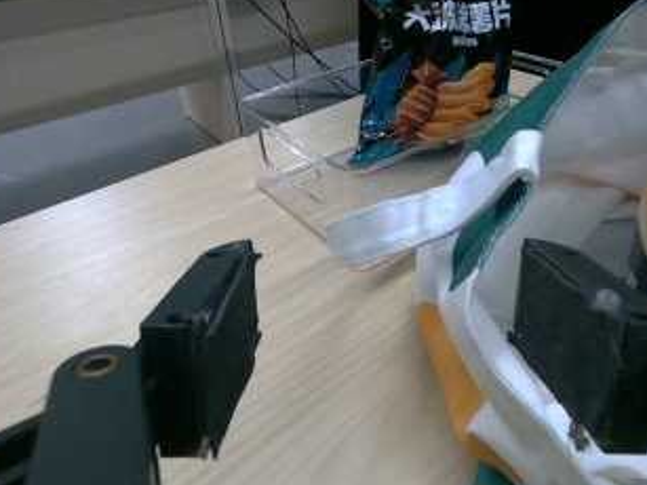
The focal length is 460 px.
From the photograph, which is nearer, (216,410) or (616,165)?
(216,410)

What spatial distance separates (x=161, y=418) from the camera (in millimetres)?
71

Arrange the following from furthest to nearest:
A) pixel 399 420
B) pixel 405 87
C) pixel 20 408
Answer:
pixel 405 87 > pixel 20 408 > pixel 399 420

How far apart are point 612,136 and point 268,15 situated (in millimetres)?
1505

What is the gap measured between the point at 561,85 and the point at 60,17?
1438 millimetres

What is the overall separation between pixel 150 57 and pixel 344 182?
139.0 cm

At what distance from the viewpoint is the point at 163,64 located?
4.839ft

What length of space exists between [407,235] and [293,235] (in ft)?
0.563

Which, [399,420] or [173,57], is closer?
[399,420]

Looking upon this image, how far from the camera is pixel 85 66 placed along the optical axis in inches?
53.09

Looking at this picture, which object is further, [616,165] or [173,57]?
[173,57]

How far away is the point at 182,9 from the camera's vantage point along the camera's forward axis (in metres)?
1.430

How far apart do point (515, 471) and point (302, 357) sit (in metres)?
0.141

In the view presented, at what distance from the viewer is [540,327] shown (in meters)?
0.089

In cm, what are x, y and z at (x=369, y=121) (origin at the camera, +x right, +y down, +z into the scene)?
(4.0, -10.4, 38.9)

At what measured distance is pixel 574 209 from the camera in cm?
32.1

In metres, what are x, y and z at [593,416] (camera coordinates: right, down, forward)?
(0.044, 0.028, 0.072)

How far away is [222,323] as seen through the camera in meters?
0.078

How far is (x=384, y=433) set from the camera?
22.7cm

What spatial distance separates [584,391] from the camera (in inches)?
2.92

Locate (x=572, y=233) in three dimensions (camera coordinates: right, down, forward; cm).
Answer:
(17.3, -0.7, 30.7)

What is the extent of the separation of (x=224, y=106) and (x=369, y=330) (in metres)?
1.613

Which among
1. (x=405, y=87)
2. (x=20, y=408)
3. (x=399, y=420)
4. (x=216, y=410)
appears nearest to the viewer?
(x=216, y=410)
